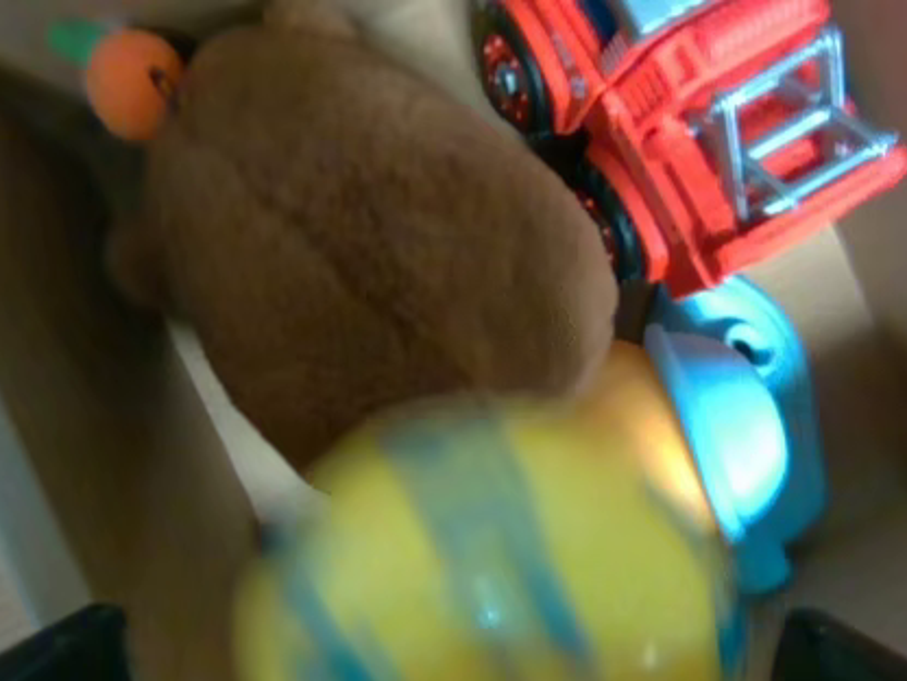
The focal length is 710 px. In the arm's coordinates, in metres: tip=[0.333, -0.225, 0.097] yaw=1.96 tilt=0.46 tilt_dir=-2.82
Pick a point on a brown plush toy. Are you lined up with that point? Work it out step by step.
Brown plush toy: pixel (365, 243)
Spot straight below the gripper: (435, 645)
Offset right in the image ≈ -0.010 m
Offset up in the image ≈ 0.056 m
Image right, in the arm's axes = (cos(yaw), sin(yaw)) = (cos(1.96), sin(1.96)) = (-0.379, 0.925)
Image up, in the arm's axes = (-sin(yaw), cos(yaw)) = (-0.925, -0.379)
Move = offset right · image right + offset up · image up = -0.010 · (-0.379, 0.925) + 0.056 · (-0.925, -0.379) = (-0.048, -0.030) m
Goal = tip + move = (0.333, -0.225) + (-0.048, -0.030) = (0.285, -0.255) m
Length of the move = √((-0.048)² + (-0.030)²) = 0.057 m
Lined up (within 0.02 m)? 0.057 ≥ 0.02, so no
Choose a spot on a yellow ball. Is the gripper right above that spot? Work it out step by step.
Yellow ball: pixel (491, 629)
Spot straight below the gripper: (435, 645)
Offset right in the image ≈ 0.007 m
Offset up in the image ≈ 0.005 m
Image right, in the arm's axes = (cos(yaw), sin(yaw)) = (cos(1.96), sin(1.96)) = (-0.379, 0.925)
Image up, in the arm's axes = (-sin(yaw), cos(yaw)) = (-0.925, -0.379)
Move = offset right · image right + offset up · image up = 0.007 · (-0.379, 0.925) + 0.005 · (-0.925, -0.379) = (-0.007, 0.005) m
Goal = tip + move = (0.333, -0.225) + (-0.007, 0.005) = (0.326, -0.220) m
Length of the move = √((-0.007)² + 0.005²) = 0.009 m
Lined up (within 0.02 m)? 0.009 < 0.02, so yes
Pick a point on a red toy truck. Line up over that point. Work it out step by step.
Red toy truck: pixel (738, 156)
Spot straight below the gripper: (435, 645)
Offset right in the image ≈ 0.059 m
Offset up in the image ≈ 0.080 m
Image right, in the arm's axes = (cos(yaw), sin(yaw)) = (cos(1.96), sin(1.96)) = (-0.379, 0.925)
Image up, in the arm's axes = (-sin(yaw), cos(yaw)) = (-0.925, -0.379)
Move = offset right · image right + offset up · image up = 0.059 · (-0.379, 0.925) + 0.080 · (-0.925, -0.379) = (-0.096, 0.024) m
Goal = tip + move = (0.333, -0.225) + (-0.096, 0.024) = (0.237, -0.201) m
Length of the move = √((-0.096)² + 0.024²) = 0.099 m
Lined up already (within 0.02 m)? 0.099 ≥ 0.02, so no
